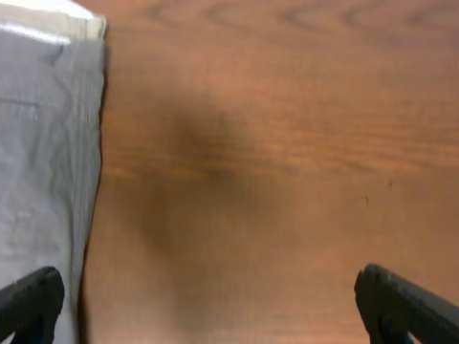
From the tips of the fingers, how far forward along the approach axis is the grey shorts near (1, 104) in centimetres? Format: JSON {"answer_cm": 24.7}
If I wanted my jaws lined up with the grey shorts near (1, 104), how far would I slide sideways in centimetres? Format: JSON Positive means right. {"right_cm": -21.8}
